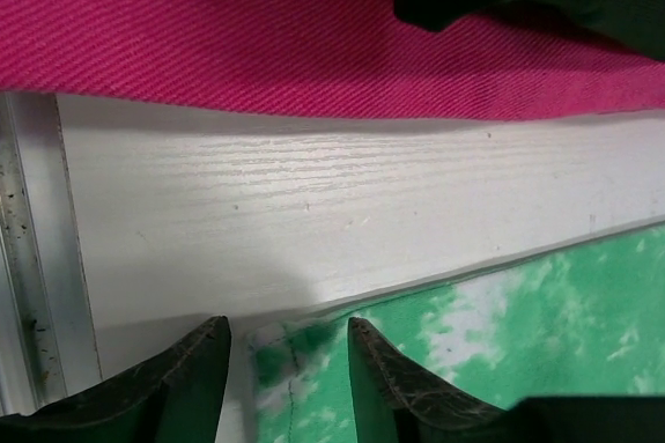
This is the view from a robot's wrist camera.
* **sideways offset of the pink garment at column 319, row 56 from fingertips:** right by 0.4 inches
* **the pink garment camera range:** 4.2 inches
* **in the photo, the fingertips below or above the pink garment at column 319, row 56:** below
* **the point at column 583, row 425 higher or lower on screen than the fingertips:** lower
